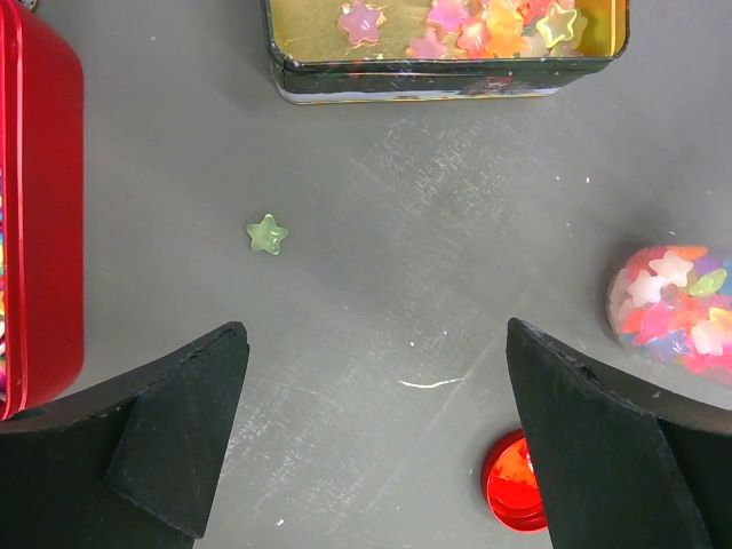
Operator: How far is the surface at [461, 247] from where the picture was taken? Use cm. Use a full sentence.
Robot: Measured from the camera, the surface at [461, 247] is 26.5 cm away.
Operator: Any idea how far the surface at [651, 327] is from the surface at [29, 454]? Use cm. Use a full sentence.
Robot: The distance of the surface at [651, 327] from the surface at [29, 454] is about 28.8 cm.
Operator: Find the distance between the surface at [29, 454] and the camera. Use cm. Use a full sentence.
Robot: The distance from the camera to the surface at [29, 454] is 5.7 cm.
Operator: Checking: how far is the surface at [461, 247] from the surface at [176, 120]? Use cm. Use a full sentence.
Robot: The surface at [461, 247] and the surface at [176, 120] sit about 17.1 cm from each other.
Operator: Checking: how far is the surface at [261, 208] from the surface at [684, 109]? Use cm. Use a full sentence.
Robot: The 3D distance between the surface at [261, 208] and the surface at [684, 109] comes to 27.4 cm.
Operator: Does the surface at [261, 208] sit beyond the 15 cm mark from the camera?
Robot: yes
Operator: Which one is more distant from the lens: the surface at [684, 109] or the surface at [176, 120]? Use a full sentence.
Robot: Of the surface at [684, 109] and the surface at [176, 120], the more remote from the camera is the surface at [684, 109].
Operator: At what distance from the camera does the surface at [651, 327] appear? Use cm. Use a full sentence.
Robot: From the viewpoint of this photo, the surface at [651, 327] is 25.7 cm away.
